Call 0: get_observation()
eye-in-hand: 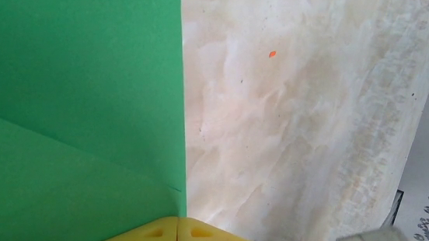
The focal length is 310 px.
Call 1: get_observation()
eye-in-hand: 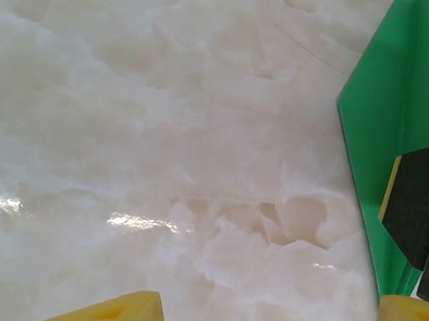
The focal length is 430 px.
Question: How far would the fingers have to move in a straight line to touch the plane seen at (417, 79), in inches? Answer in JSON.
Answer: {"value_in": 7.9}

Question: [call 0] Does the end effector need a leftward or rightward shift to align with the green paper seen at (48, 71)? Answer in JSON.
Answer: {"value": "left"}

